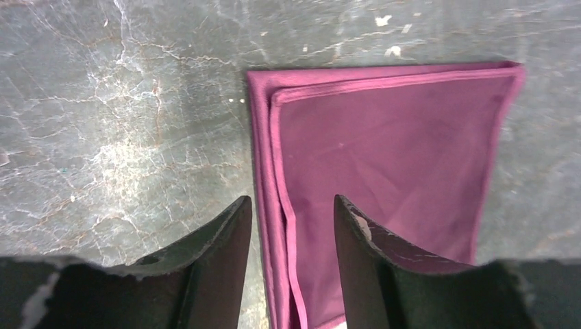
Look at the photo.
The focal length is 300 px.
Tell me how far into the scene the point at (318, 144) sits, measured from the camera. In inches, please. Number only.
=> 8.8
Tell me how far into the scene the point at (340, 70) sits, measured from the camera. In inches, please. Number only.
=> 8.3
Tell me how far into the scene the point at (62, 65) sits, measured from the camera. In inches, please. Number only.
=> 6.3
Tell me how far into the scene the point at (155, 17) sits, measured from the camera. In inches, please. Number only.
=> 6.6
